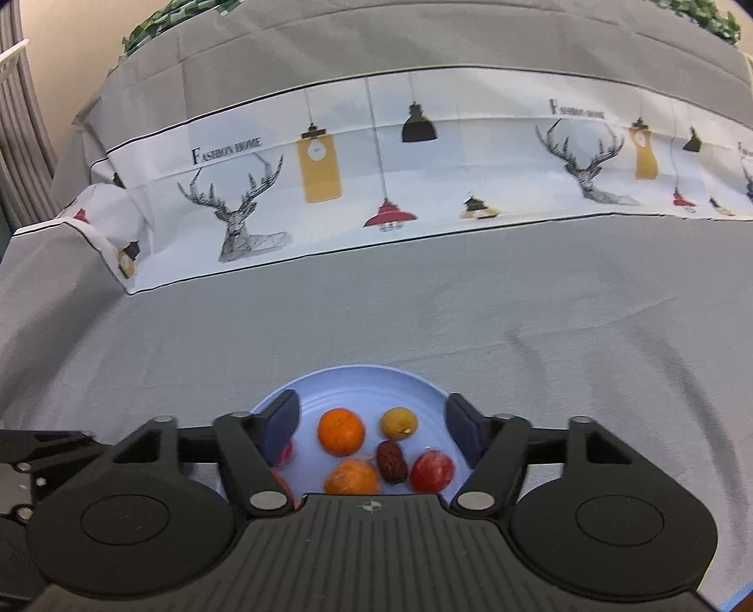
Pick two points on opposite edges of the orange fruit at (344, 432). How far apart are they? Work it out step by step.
Real span ≈ 3.8 cm
Endpoints: (316, 432), (365, 432)
Apparent span = 365 - 316 = 49 px
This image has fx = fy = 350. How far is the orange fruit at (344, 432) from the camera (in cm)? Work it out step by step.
Distance = focal length · real span / apparent span = 350 · 3.8 / 49 = 27.1 cm
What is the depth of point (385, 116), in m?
0.49
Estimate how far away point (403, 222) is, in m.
0.51
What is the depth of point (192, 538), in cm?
4.3
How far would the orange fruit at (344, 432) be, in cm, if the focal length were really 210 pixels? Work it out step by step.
Distance = focal length · real span / apparent span = 210 · 3.8 / 49 = 16.3 cm
